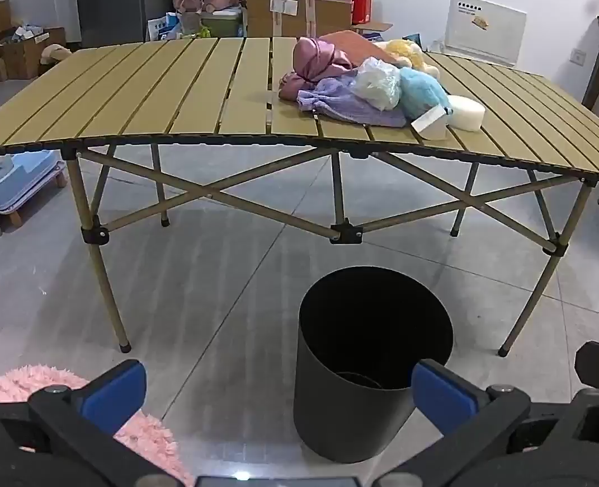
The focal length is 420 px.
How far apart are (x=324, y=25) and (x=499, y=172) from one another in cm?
99.0

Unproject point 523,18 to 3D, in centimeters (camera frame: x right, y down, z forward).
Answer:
(124.7, -125.1, 182.4)

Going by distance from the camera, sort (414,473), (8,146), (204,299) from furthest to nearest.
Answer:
(204,299) > (8,146) > (414,473)

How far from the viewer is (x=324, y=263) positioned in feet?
3.415

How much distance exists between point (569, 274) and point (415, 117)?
3.011ft

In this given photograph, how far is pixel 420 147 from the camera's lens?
1.538 ft

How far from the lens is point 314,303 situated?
610 mm

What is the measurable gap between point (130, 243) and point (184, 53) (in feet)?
1.745

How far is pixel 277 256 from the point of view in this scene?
1.050 meters

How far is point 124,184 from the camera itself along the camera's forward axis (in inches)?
50.13

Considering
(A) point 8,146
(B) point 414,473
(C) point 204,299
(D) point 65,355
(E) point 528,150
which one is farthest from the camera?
(C) point 204,299

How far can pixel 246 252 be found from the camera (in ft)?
3.456

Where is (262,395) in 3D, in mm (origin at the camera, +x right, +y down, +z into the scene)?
(-69, 285, 749)

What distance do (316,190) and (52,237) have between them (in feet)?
2.670

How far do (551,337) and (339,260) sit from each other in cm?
58.4

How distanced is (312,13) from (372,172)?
0.856m

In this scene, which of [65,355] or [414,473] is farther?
[65,355]

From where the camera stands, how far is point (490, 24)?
1.921 metres

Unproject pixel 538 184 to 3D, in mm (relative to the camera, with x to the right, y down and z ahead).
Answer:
(378, -96, 580)

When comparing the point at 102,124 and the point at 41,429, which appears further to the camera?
the point at 102,124

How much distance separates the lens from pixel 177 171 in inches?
53.10

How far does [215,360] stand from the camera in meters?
0.801
